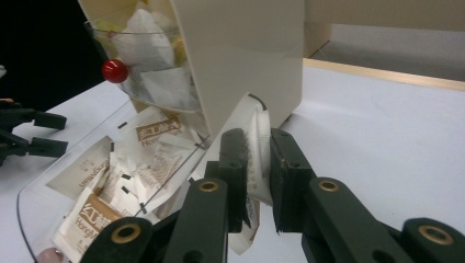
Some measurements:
the red knob, width
I need it in cm. Reply in plain English.
About 1.7 centimetres across.

Tell me the distance between the camera and the red knob. I need it in cm. Reply in plain English.
Its depth is about 16.8 centimetres.

